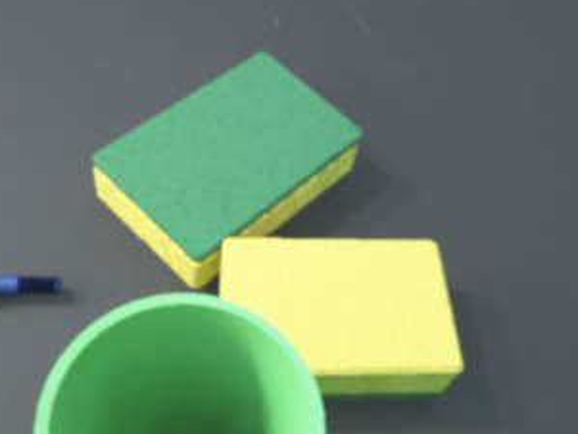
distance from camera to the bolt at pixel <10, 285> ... 11.2 inches.
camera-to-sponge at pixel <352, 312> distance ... 10.9 inches.
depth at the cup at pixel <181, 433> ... 10.1 inches.
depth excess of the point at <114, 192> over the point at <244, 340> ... 4.3 inches.
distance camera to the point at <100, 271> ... 12.0 inches.
